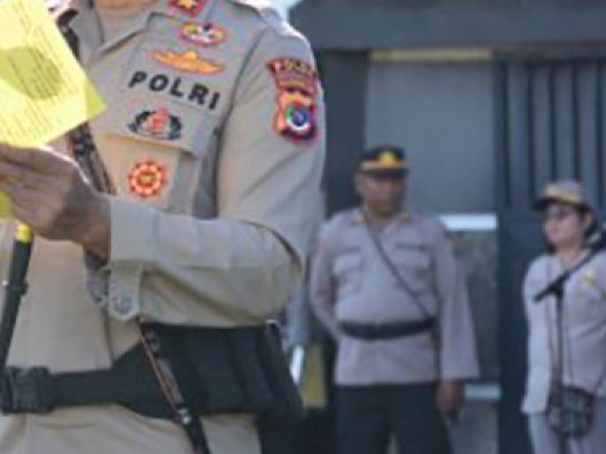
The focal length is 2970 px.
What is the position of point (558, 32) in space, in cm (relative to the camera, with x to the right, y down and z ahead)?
(110, -84, 1281)

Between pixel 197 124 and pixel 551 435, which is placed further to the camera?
pixel 551 435

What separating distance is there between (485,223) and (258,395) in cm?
846

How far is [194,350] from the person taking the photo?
5.34 metres

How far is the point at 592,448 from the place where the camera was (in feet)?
41.7

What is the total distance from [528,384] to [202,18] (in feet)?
25.5

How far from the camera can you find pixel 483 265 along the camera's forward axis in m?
13.8

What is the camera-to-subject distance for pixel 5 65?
4995mm

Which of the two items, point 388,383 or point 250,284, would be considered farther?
point 388,383

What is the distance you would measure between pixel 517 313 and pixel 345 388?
2.85 ft

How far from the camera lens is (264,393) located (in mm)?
5373

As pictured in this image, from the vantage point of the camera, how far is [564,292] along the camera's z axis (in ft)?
41.8

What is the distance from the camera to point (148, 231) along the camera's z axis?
5120 millimetres

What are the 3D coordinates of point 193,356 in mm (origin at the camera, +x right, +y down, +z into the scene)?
(-197, 232, 5335)

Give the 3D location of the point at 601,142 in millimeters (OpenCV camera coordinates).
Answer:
(1339, -377, 13390)

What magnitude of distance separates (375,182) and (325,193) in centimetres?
66

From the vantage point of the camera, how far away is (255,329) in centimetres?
546

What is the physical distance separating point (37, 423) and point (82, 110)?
674mm

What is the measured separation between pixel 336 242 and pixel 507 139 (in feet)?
3.11

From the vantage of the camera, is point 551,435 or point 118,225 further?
point 551,435

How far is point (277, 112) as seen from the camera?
539 centimetres
